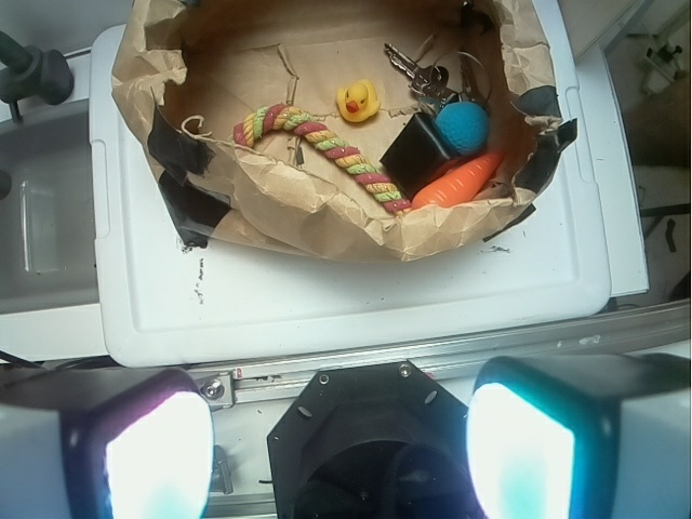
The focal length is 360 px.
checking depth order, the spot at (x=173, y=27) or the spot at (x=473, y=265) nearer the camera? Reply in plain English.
It's the spot at (x=173, y=27).
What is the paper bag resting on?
A white plastic surface.
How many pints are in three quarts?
There are six pints in three quarts.
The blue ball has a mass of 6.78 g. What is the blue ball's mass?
6.78 g.
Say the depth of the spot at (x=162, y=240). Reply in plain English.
It's about 28.5 cm away.
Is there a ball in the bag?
Yes, there is.
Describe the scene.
An open brown paper bag patched with black tape sits on a white plastic surface, holding several small items such as a toy duck, a carrot, keys and a twisted colorful rope. Two gripper fingers with bright glowing pads reach in from the bottom corners. A gray bin is partly visible on the left.
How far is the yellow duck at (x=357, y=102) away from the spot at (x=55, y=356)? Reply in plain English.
Just about 32.4 cm.
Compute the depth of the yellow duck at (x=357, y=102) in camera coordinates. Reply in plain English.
Roughly 26.3 cm from the viewpoint.
